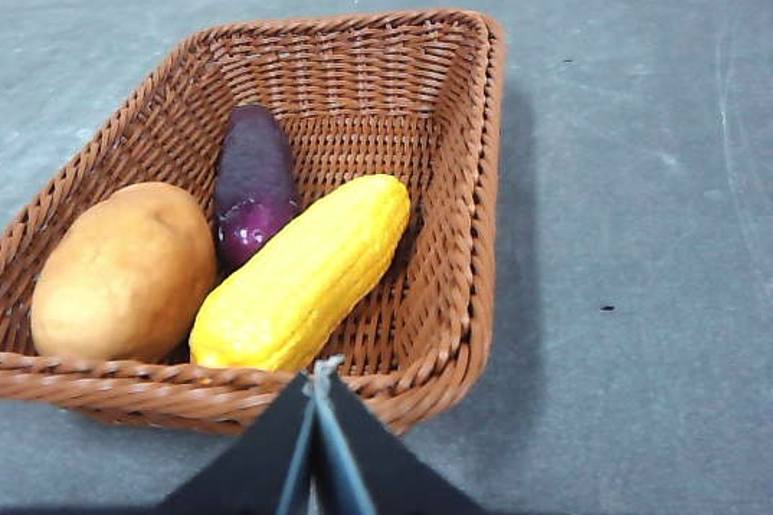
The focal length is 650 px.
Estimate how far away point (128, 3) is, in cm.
67.9
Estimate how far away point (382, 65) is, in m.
0.393
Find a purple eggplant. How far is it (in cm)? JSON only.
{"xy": [256, 189], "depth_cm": 28.7}
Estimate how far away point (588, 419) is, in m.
0.238
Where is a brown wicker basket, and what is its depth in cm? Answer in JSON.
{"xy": [387, 92], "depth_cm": 39.9}
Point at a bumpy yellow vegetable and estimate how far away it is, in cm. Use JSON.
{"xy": [272, 315], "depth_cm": 22.5}
